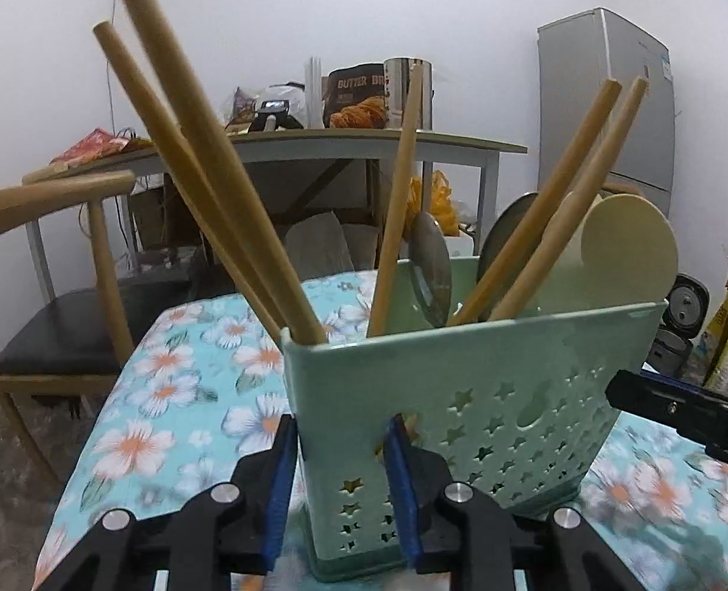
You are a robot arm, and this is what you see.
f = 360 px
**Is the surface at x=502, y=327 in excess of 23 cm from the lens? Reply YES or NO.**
NO.

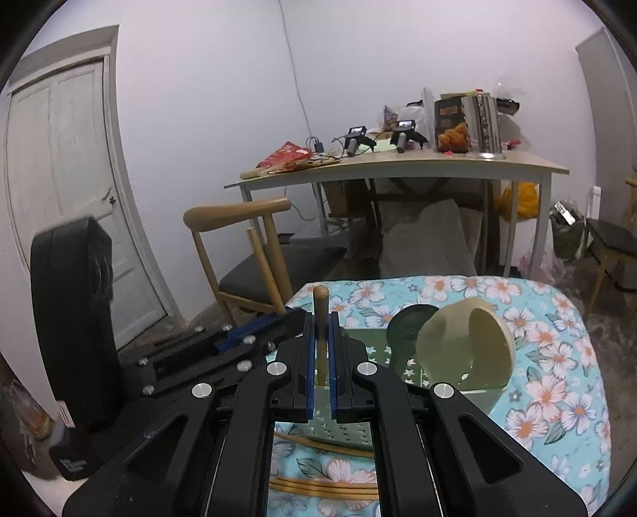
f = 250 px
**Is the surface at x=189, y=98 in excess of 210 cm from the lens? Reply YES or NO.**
NO.

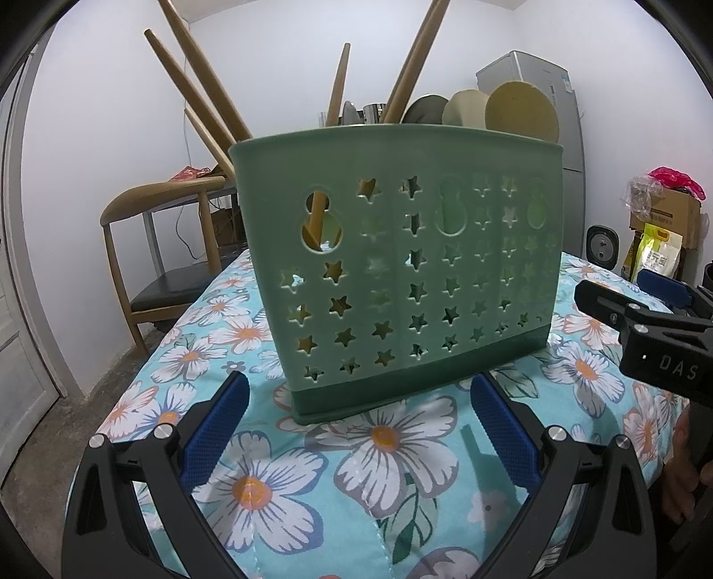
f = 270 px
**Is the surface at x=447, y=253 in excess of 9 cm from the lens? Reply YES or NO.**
YES.

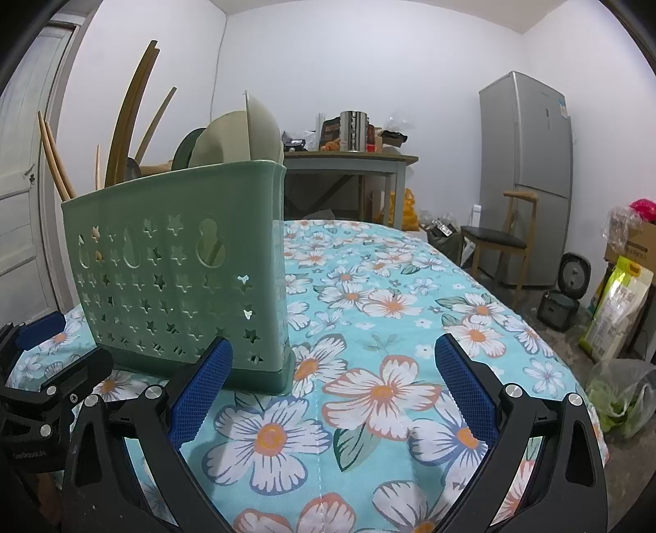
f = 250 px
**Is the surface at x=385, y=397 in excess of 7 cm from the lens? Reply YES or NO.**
YES.

